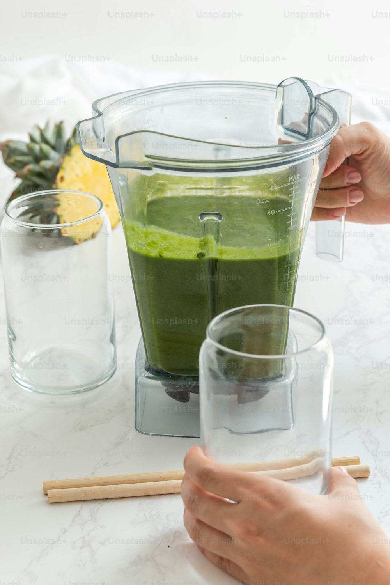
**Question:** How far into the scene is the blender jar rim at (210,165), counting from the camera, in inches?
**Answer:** 24.0

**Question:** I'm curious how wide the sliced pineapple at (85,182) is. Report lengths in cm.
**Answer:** 8.3

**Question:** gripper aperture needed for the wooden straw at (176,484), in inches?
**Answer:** 0.3

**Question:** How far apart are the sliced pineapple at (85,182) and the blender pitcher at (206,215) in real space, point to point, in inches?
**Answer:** 13.6

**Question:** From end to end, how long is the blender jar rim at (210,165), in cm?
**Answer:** 15.8

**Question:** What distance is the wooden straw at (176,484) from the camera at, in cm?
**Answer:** 66.0

